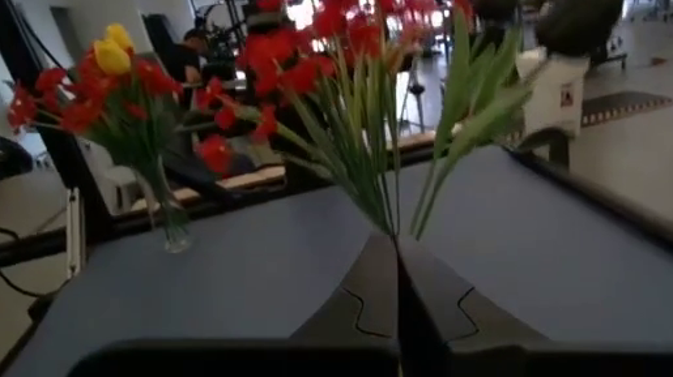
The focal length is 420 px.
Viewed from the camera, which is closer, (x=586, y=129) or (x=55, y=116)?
(x=55, y=116)

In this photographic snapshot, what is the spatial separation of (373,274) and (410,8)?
0.346 meters

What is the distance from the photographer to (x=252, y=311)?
486 mm

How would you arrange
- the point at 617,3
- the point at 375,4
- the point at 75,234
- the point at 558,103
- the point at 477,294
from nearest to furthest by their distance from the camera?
the point at 477,294
the point at 617,3
the point at 375,4
the point at 75,234
the point at 558,103

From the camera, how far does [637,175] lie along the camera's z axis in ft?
7.194

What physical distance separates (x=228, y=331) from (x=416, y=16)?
1.218 feet

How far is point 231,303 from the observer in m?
0.507

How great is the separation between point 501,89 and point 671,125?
319.3cm

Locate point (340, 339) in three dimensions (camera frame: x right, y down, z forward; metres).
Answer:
(0.001, 0.021, 0.058)

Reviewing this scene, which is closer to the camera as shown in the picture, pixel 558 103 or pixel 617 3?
pixel 617 3

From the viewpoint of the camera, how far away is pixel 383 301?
70 millimetres

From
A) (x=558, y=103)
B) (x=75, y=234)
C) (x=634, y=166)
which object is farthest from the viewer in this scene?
(x=558, y=103)

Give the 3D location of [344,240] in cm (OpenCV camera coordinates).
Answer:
(1.2, 7.2, 58.5)

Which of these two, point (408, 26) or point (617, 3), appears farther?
point (408, 26)

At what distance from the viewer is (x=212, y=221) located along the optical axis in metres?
0.731

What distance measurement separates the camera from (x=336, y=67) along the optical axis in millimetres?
347

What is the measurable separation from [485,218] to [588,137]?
8.836 ft

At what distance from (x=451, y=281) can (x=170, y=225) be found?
65.3 centimetres

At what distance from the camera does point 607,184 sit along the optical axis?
2175 millimetres

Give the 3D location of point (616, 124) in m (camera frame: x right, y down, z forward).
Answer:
(1.962, -0.448, 2.861)

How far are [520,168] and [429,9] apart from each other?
38.8 cm

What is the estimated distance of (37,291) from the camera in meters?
0.670

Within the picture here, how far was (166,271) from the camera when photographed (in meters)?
0.605
